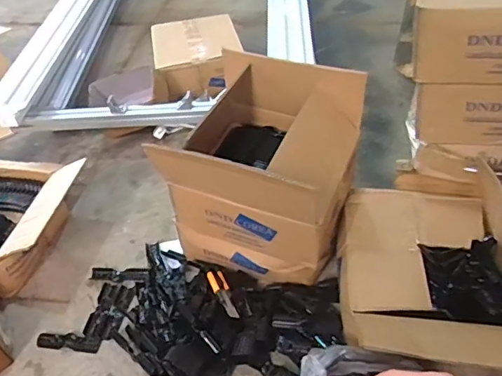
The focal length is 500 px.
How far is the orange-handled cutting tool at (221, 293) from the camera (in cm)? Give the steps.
Edge pixels: (211, 270), (235, 318)
Actual size across the view: about 10.8 cm
Size in pixels = sqrt((235 - 211)^2 + (318 - 270)^2) = 54 px
Distance from the camera = focal length * actual size / size in pixels = 500 * 10.8 / 54 = 100.0 cm
